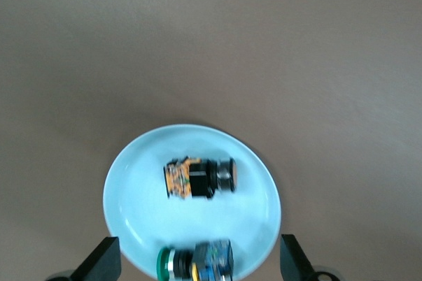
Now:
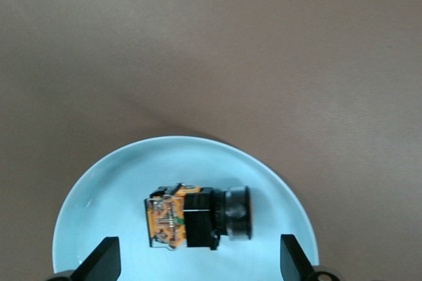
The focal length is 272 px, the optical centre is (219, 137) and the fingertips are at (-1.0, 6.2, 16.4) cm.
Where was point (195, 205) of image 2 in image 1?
[197, 171]
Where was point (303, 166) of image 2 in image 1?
[271, 143]
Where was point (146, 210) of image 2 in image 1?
[164, 173]
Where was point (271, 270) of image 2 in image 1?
[249, 213]
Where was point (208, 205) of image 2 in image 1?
[206, 171]
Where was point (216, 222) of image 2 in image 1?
[211, 181]
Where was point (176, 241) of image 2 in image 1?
[185, 194]
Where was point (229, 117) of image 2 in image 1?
[220, 109]
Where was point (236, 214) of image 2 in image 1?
[224, 177]
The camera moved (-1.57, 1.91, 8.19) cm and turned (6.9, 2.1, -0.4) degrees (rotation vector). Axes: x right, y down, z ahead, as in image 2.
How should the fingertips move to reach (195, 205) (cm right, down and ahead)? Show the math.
In image 1: (197, 171)
Lens distortion: small
Without the rotation = (197, 171) rotated by (-6.9, -2.1, 0.4) degrees = (186, 205)
Shift in x = 186 - 195 = -9 px, too small to triangulate
Estimated depth: about 16.8 cm
Right of the camera = (x - centre x) * depth / focal length = (195 - 219) * 16.8 / 272 = -1.5 cm
Down from the camera = (y - centre y) * depth / focal length = (205 - 137) * 16.8 / 272 = 4.2 cm
Offset = (right, down, depth) - fingertips = (-1.5, 4.2, 16.8) - (-1.0, 6.2, 16.4) = (-0.5, -2.0, 0.4) cm
Between the fingers? no
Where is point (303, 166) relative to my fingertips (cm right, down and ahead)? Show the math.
In image 1: (271, 143)
Lens distortion: small
Without the rotation = (271, 143) rotated by (-6.9, -2.1, 0.4) degrees = (261, 176)
Shift in x = 261 - 303 = -42 px
Pixels from centre = 261 - 219 = 42 px
Depth = (focal length * move right - pixels from centre * move ahead) / shift = (272 * (-1.57) - 42 * 8.19) / (-42) = (-427.04 - 343.98) / (-42) = -771.02 / (-42) = 18.4 cm
Right of the camera = (x - centre x) * depth / focal length = (303 - 219) * 18.4 / 272 = 5.7 cm
Down from the camera = (y - centre y) * depth / focal length = (166 - 137) * 18.4 / 272 = 2.0 cm
Offset = (right, down, depth) - fingertips = (5.7, 2.0, 18.4) - (-1.0, 6.2, 16.4) = (6.7, -4.2, 2.0) cm
Between the fingers? no
